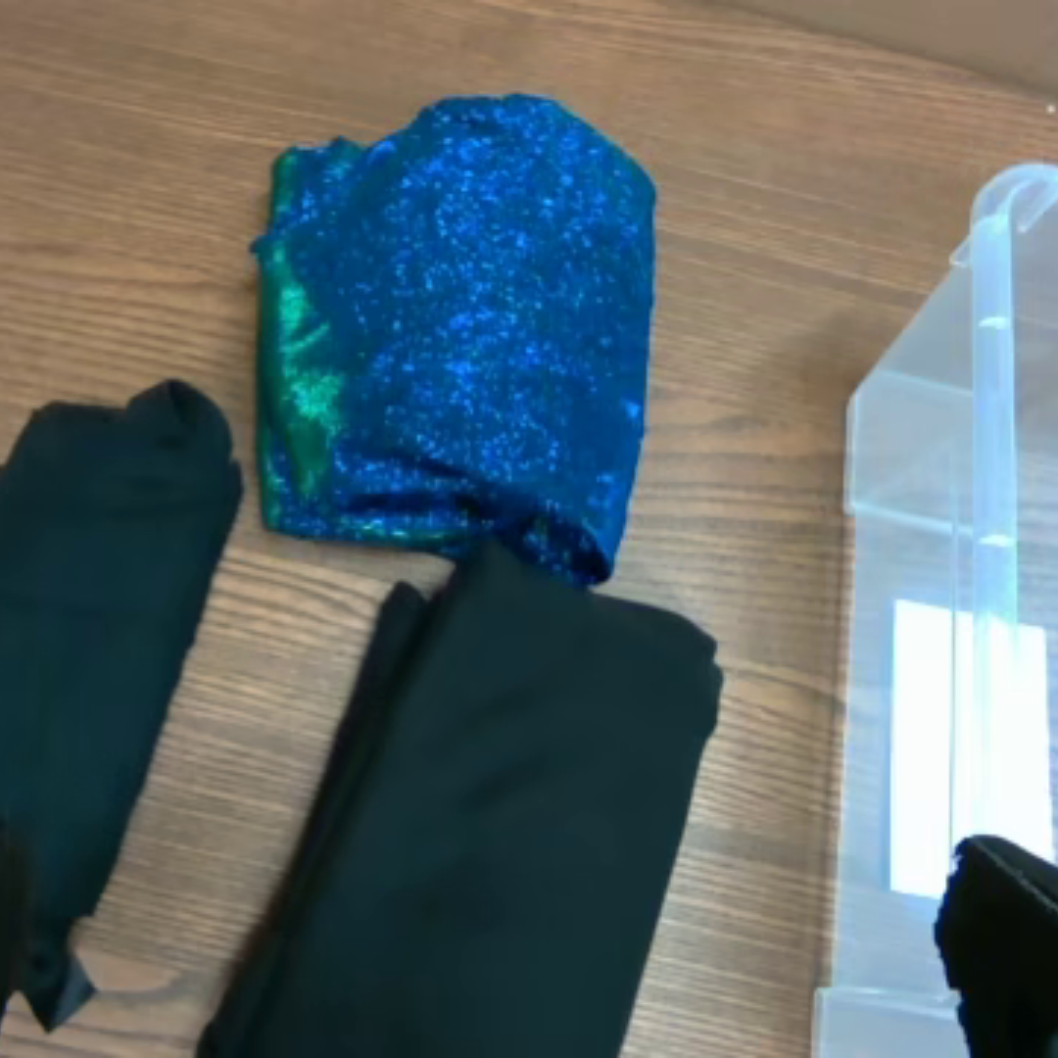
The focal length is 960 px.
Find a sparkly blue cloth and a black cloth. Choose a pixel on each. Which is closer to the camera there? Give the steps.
Sparkly blue cloth: at (456, 248), depth ≈ 37.9 cm
Black cloth: at (19, 739), depth ≈ 34.3 cm
Depths: 34.3 < 37.9
Closer to the camera: black cloth
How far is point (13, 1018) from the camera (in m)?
0.337
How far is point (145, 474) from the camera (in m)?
0.367
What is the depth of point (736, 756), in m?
0.400
